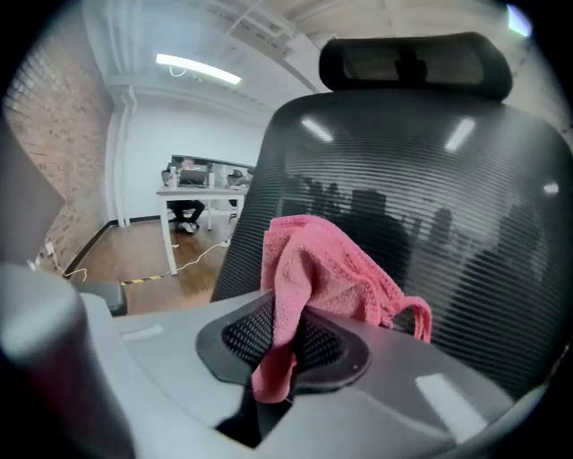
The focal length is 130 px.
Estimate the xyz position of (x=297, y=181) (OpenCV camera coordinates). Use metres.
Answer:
(0.012, -0.050, 0.149)

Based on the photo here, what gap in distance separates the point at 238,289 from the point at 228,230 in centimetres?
234.9

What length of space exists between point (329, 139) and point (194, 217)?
8.192 feet

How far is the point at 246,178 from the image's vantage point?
2.696 meters

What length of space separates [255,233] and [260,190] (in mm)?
59

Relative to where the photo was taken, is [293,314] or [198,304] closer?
[293,314]

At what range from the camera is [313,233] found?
0.320ft

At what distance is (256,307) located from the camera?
72mm

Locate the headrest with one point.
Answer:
(416, 62)

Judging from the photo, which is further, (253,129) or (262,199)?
(253,129)

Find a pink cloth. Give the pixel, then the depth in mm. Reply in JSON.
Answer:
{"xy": [322, 264], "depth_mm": 89}

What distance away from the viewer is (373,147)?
0.364 ft

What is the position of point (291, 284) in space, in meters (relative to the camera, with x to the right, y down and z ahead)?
(0.003, 0.040, 0.087)

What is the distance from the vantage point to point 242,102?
2.224 m

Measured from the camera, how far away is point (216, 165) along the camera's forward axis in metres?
2.864

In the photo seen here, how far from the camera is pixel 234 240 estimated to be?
0.176m

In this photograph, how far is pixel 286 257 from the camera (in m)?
0.091

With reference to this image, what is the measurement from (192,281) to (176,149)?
105.56 inches

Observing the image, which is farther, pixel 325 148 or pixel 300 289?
pixel 325 148
